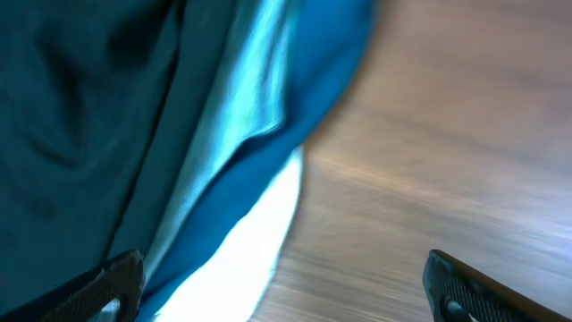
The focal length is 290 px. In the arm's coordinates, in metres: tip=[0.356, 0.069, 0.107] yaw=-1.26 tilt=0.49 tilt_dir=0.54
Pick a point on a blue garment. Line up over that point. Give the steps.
Blue garment: at (334, 21)
Where the gripper would land: (303, 210)
Offset right in the image ≈ 0.019 m
Offset up in the image ≈ 0.117 m
Image right, in the arm's axes = (cos(yaw), sin(yaw)) = (cos(-1.26), sin(-1.26)) = (0.306, -0.952)
Image up, in the arm's axes = (-sin(yaw), cos(yaw)) = (0.952, 0.306)
Move = offset right × image right + offset up × image up = 0.019 × (0.306, -0.952) + 0.117 × (0.952, 0.306) = (0.117, 0.018) m
Goal = tip + move = (0.356, 0.069) + (0.117, 0.018) = (0.473, 0.087) m
Distance to move = √(0.117² + 0.018²) = 0.118 m
Lined up before moving (within 0.02 m)? 0.118 ≥ 0.02, so no
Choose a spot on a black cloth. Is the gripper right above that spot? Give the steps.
Black cloth: at (110, 61)
Where the gripper would land: (303, 210)
Offset right in the image ≈ -0.111 m
Offset up in the image ≈ 0.091 m
Image right, in the arm's axes = (cos(yaw), sin(yaw)) = (cos(-1.26), sin(-1.26)) = (0.306, -0.952)
Image up, in the arm's axes = (-sin(yaw), cos(yaw)) = (0.952, 0.306)
Move = offset right × image right + offset up × image up = -0.111 × (0.306, -0.952) + 0.091 × (0.952, 0.306) = (0.053, 0.134) m
Goal = tip + move = (0.356, 0.069) + (0.053, 0.134) = (0.409, 0.203) m
Distance to move = √(0.053² + 0.134²) = 0.144 m
Lined up (within 0.02 m)? 0.144 ≥ 0.02, so no
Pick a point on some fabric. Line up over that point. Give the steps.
Fabric: at (217, 295)
Where the gripper would land: (303, 210)
Offset right in the image ≈ -0.063 m
Offset up in the image ≈ -0.064 m
Image right, in the arm's axes = (cos(yaw), sin(yaw)) = (cos(-1.26), sin(-1.26)) = (0.306, -0.952)
Image up, in the arm's axes = (-sin(yaw), cos(yaw)) = (0.952, 0.306)
Move = offset right × image right + offset up × image up = -0.063 × (0.306, -0.952) + (-0.064) × (0.952, 0.306) = (-0.080, 0.040) m
Goal = tip + move = (0.356, 0.069) + (-0.080, 0.040) = (0.276, 0.109) m
Distance to move = √((-0.080)² + 0.040²) = 0.089 m
Lined up before moving (within 0.02 m)? 0.089 ≥ 0.02, so no
